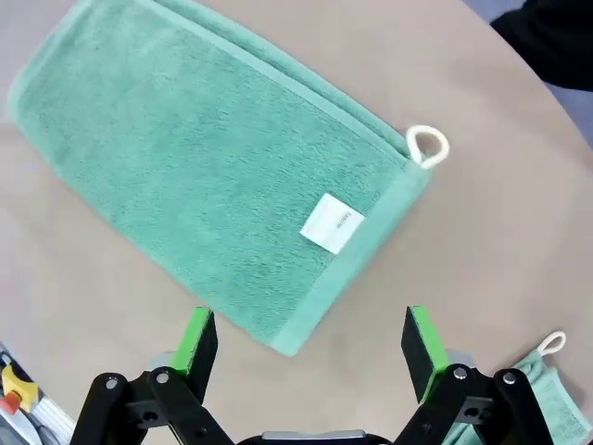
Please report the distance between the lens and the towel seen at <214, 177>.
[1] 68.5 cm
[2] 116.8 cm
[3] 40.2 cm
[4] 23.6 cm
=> [4]
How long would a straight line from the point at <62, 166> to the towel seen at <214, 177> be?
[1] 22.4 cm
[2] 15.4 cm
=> [2]
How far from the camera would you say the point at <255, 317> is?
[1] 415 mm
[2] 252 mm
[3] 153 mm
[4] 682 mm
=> [2]
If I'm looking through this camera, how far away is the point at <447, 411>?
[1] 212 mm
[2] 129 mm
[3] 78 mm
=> [3]
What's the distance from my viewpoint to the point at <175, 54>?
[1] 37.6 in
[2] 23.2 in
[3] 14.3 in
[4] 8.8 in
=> [4]
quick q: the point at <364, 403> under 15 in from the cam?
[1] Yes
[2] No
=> [1]
